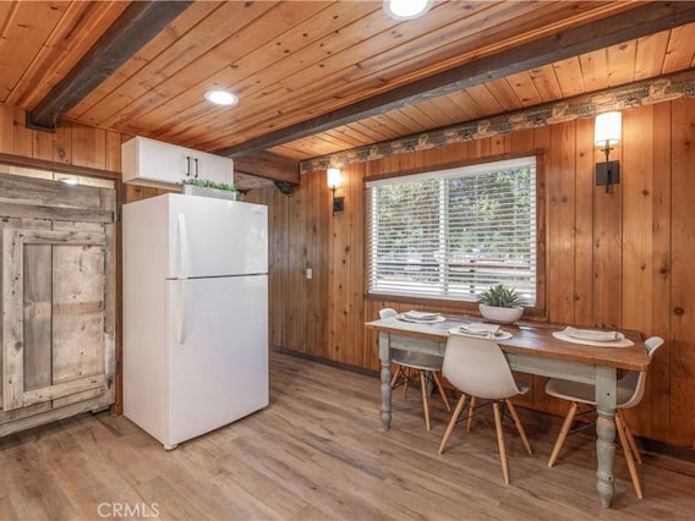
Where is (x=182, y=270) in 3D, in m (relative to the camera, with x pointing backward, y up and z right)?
(-2.39, -0.07, -1.13)

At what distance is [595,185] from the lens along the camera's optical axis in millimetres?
2518

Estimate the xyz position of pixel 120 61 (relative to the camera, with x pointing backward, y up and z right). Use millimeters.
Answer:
(-1651, 946, -1082)

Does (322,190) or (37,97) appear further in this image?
(322,190)

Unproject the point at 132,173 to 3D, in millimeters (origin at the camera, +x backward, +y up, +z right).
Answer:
(-2748, 693, -1704)

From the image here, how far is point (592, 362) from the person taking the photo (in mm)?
1834

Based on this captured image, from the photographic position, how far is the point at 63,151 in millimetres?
2573

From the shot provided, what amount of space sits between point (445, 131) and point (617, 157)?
1287 mm

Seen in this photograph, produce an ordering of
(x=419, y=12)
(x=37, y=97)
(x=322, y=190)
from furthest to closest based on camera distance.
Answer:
(x=322, y=190) → (x=37, y=97) → (x=419, y=12)

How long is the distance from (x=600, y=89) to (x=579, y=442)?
8.04 feet

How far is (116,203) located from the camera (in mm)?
2860

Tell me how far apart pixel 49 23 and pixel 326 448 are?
2805 mm

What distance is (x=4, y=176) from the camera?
235 centimetres

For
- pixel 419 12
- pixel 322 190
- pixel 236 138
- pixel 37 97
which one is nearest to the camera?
pixel 419 12

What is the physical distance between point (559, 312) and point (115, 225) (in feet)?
11.8

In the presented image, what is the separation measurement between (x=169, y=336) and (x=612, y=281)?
310cm

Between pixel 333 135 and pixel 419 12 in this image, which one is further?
pixel 333 135

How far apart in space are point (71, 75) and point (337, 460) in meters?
2.74

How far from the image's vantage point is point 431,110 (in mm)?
2792

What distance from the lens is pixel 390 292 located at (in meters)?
3.63

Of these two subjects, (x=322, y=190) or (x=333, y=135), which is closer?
(x=333, y=135)

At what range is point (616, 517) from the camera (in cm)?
178

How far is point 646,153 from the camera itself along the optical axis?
2.35m
